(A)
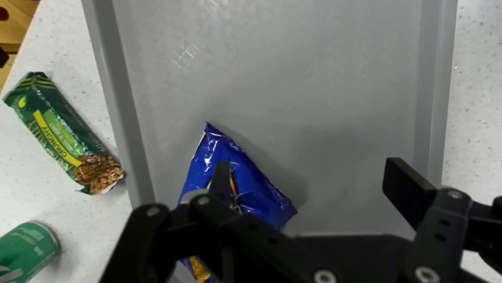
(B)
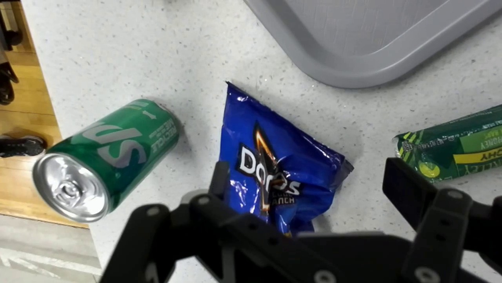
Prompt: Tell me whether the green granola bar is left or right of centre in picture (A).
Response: left

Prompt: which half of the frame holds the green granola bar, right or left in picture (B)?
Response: right

